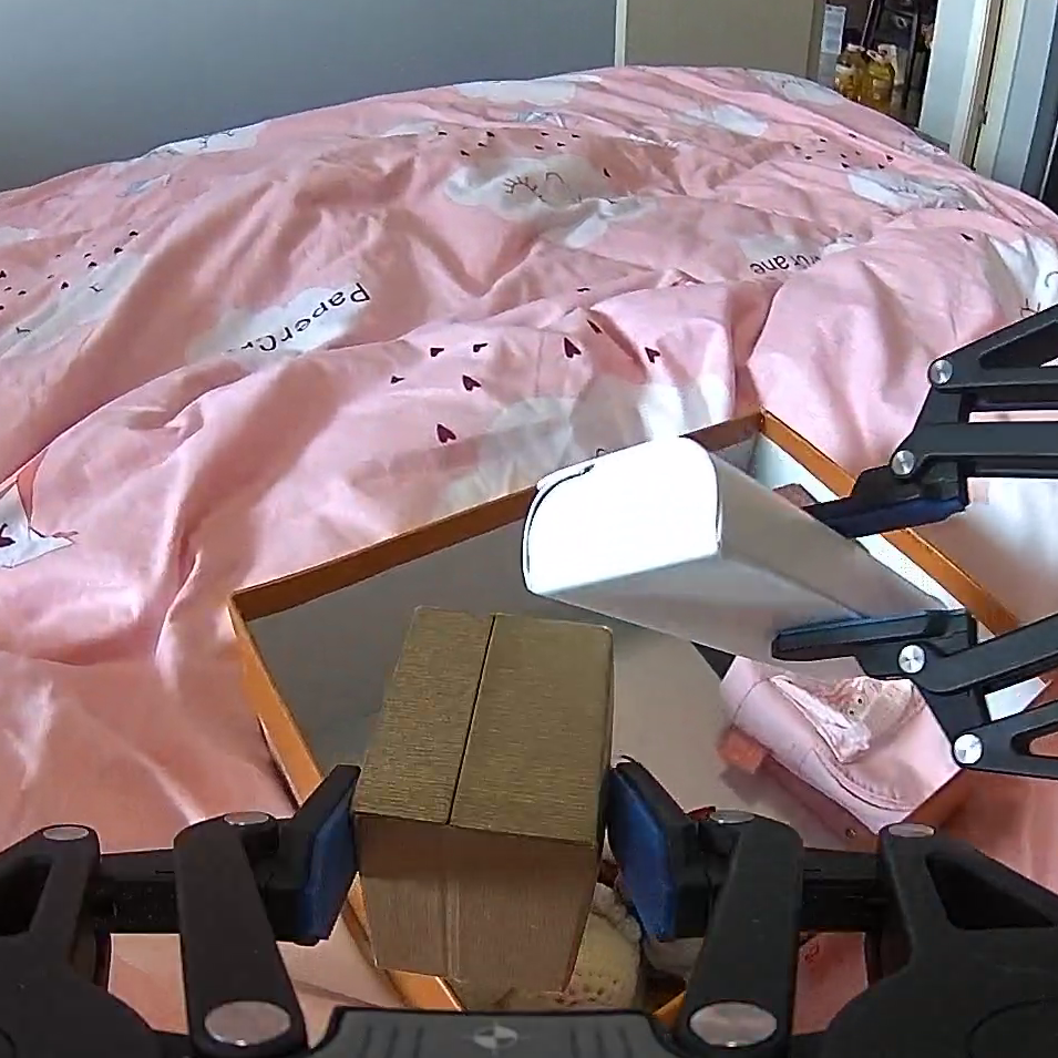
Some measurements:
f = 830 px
Between the pink duvet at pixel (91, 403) and the small gold-brown ribbed cardboard box at pixel (485, 763), the nearer to the camera turns out to be the small gold-brown ribbed cardboard box.
The real-world width of the small gold-brown ribbed cardboard box at pixel (485, 763) is close to thirty-nine millimetres.
A straight line from the pink duvet at pixel (91, 403) to the small gold-brown ribbed cardboard box at pixel (485, 763) would be five hundred fifty-nine millimetres long.
